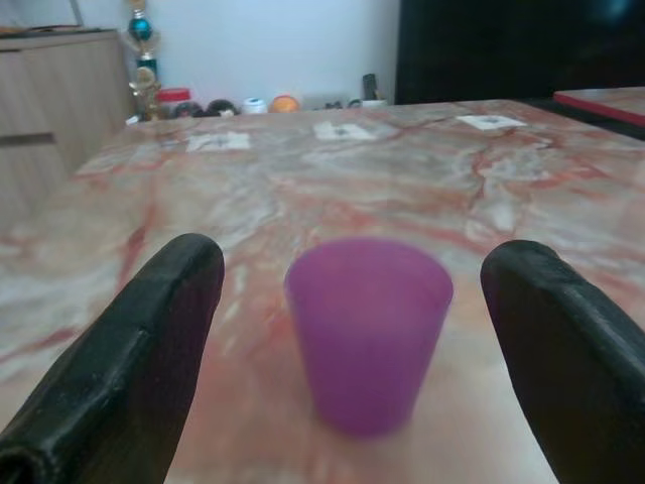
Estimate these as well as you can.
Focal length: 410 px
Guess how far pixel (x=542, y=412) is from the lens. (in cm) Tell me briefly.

That's 7.8 centimeters.

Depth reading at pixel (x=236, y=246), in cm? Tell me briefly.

I'd estimate 37.5 centimeters.

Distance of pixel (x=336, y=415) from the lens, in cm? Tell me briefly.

I'd say 19.4 centimeters.

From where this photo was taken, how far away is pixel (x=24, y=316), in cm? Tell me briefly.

29.5 centimeters or so.

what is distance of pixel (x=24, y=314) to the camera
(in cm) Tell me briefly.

Close to 29.8 centimeters.

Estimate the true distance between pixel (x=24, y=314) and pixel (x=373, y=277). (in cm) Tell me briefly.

Approximately 26.8 centimeters.

